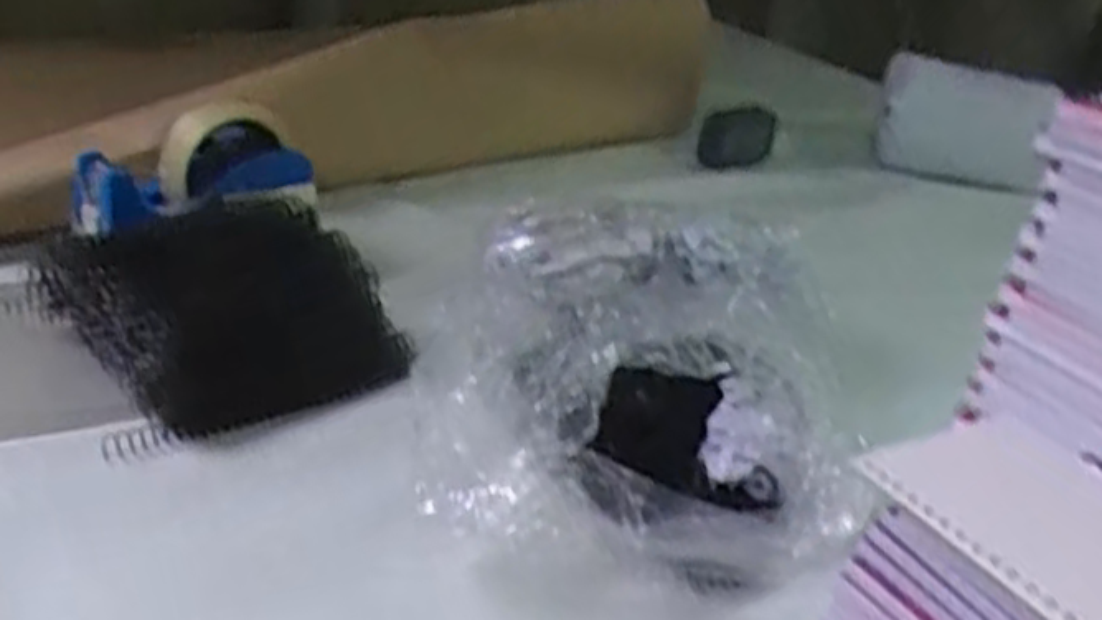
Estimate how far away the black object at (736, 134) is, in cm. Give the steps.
Edge pixels: (698, 136), (774, 136)
True span ≈ 7.5 cm
Span in the image = 774 − 698 = 76 px
Focal length ≈ 1100 px
Distance from the camera = focal length × true span / span in the image = 1100 × 7.5 / 76 = 108.6 cm
